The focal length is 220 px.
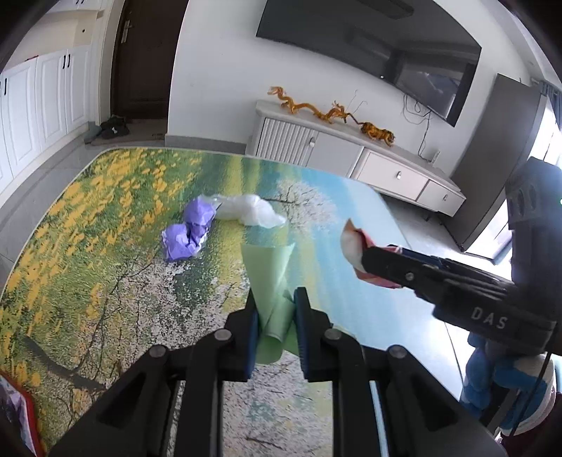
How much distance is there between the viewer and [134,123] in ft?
4.986

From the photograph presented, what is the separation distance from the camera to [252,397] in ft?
0.427

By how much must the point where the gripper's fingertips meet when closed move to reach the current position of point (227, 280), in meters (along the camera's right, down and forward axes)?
(-0.049, 0.007, 0.070)

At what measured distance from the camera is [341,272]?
0.243 m

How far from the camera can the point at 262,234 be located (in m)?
0.255

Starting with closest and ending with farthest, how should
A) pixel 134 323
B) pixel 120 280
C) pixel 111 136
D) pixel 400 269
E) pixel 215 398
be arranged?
pixel 215 398
pixel 400 269
pixel 134 323
pixel 120 280
pixel 111 136

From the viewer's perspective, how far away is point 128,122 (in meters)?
1.534

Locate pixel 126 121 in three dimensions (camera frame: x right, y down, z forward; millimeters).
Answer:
(-1515, -1149, 1532)

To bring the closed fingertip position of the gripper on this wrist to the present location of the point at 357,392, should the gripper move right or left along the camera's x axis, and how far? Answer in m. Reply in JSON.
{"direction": "right", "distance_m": 0.024}

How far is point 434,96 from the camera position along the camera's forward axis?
0.990 m

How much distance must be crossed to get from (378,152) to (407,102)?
1.868 ft

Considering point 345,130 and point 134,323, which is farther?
point 345,130

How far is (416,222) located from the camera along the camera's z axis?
4.759 feet

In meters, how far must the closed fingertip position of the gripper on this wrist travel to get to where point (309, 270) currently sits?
0.109

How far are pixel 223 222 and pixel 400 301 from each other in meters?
0.243

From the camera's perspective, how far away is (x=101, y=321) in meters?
0.130

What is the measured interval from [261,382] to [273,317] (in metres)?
0.086

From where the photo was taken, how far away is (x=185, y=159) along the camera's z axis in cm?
33.6

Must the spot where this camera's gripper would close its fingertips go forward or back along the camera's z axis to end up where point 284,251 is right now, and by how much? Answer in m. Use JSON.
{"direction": "back", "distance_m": 0.029}

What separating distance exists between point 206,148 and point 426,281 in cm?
151.4

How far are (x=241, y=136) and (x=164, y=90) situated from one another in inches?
41.92

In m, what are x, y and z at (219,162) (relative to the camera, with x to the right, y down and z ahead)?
(-0.101, -0.128, 0.349)

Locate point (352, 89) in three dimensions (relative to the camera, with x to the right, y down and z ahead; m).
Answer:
(0.476, -0.935, 1.081)

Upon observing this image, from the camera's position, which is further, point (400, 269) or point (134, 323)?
point (134, 323)

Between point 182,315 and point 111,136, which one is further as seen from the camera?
point 111,136

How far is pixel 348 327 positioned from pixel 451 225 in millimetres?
2057

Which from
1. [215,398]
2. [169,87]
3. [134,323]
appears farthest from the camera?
[169,87]
